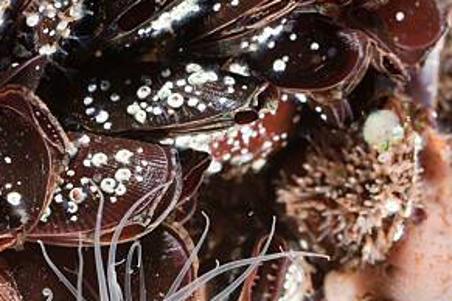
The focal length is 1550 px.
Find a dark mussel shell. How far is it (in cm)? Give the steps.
Position in the image: (165, 100)
Edge pixels: (72, 103), (263, 95)
Span in the image = √((263 − 72)² + (103 − 95)²) = 191 px
Actual span ≈ 3.1 cm
Depth = focal length × actual span ÷ span in the image = 1550 × 3.1 ÷ 191 = 25.2 cm
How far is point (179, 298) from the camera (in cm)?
25.8
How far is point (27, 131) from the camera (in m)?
0.24
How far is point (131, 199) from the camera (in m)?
0.25
